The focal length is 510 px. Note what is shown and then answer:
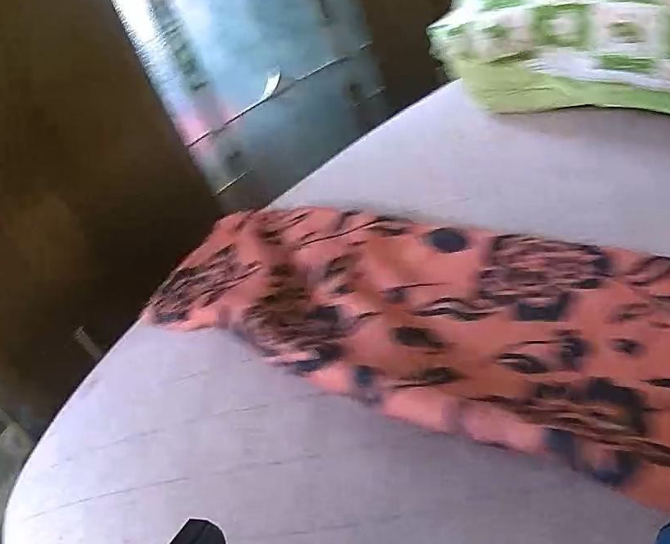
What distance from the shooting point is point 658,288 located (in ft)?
0.705

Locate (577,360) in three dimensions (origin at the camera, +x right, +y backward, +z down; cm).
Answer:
(10.5, -19.9, 3.6)

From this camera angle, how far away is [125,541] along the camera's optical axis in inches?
8.72

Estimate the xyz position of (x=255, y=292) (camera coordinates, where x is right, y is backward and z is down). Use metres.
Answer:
(-0.048, -0.300, 0.011)

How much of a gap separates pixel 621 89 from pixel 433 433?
0.964 feet

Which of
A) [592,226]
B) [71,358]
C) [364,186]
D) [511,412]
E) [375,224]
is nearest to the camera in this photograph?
[511,412]

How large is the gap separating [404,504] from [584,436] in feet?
0.249

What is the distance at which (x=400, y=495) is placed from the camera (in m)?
0.187

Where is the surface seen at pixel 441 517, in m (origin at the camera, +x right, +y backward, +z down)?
(0.039, -0.173, 0.093)

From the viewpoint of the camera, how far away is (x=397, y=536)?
0.174m

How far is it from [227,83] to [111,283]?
1.100ft

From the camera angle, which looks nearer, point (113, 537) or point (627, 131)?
point (113, 537)

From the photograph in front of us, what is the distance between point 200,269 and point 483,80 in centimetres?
26.8

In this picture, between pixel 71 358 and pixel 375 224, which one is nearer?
pixel 375 224

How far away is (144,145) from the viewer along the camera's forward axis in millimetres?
665

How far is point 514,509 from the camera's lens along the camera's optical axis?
16.4 cm

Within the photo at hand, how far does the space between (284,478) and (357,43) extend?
31.49 inches

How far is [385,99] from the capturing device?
907 millimetres

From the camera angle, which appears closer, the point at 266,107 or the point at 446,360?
the point at 446,360

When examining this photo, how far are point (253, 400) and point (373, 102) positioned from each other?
748mm

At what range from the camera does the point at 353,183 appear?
0.407 meters

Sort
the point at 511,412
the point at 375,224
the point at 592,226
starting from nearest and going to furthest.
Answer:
the point at 511,412 → the point at 592,226 → the point at 375,224

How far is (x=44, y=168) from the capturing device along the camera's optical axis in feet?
1.917
